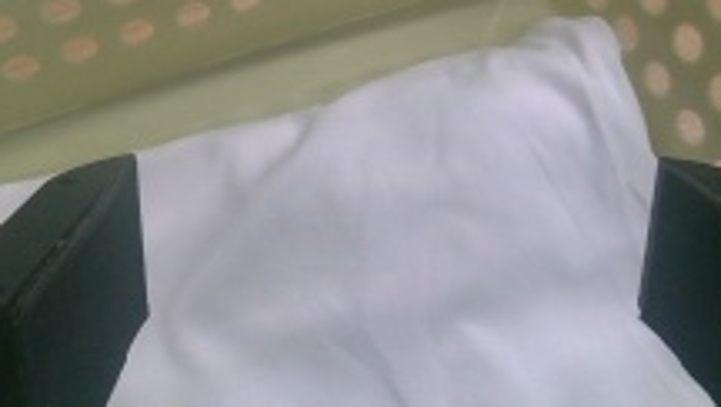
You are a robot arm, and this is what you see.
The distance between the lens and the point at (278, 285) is 16.0 centimeters.
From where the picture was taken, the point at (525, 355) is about 15.7 centimeters away.
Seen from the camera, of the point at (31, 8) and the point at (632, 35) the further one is the point at (632, 35).
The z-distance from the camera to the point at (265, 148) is 17.2 centimeters.
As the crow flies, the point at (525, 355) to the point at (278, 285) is 5.5 centimeters.
